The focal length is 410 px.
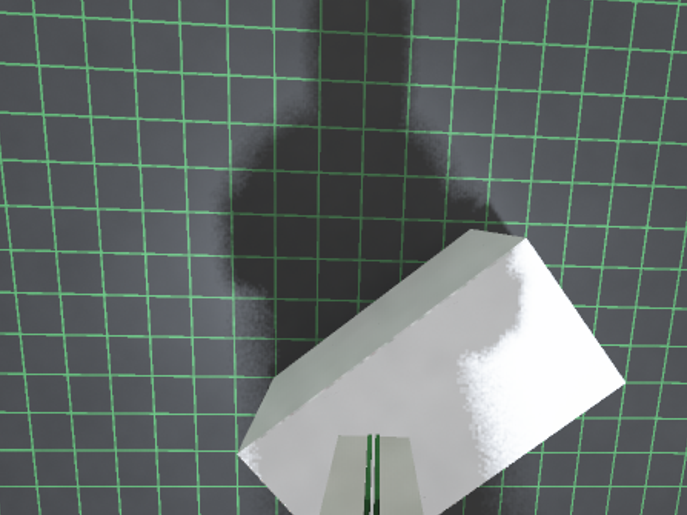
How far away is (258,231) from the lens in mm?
256

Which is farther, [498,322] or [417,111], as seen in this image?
[417,111]

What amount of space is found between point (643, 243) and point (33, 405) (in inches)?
15.78

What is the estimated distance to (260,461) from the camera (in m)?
0.181

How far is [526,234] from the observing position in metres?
0.250

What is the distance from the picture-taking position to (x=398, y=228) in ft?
0.829

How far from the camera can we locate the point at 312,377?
0.204 meters

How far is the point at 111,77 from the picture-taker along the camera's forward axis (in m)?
0.249

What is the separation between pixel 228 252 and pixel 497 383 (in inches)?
6.73

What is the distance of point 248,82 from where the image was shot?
24.6 centimetres

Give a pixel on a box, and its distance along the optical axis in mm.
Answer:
(435, 378), 174 mm

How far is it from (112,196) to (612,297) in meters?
0.315

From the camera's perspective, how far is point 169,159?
253 mm

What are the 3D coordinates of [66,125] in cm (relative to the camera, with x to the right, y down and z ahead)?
(-15.6, -7.5, 25.3)

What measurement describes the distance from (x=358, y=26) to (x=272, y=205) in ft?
0.369

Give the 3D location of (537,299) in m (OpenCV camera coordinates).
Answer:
(0.083, 0.018, 0.169)
